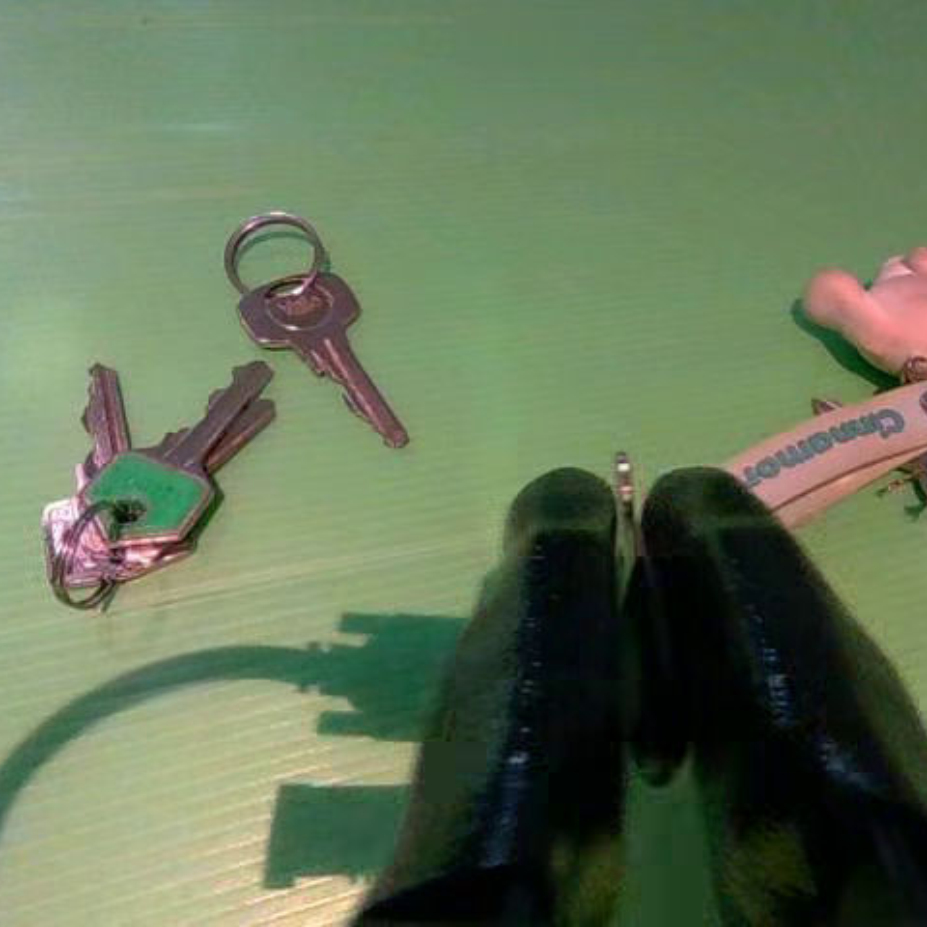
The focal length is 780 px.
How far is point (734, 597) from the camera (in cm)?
6.9
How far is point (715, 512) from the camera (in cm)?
8.1
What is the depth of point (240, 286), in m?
0.182
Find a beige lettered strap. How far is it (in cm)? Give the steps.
Pixel: (800, 472)
Edges: (836, 409), (874, 478)
Apparent span = √((874 - 836)² + (478 - 409)²) = 79 px
True span ≈ 1.6 cm
Depth = focal length × true span / apparent span = 780 × 1.6 / 79 = 15.8 cm
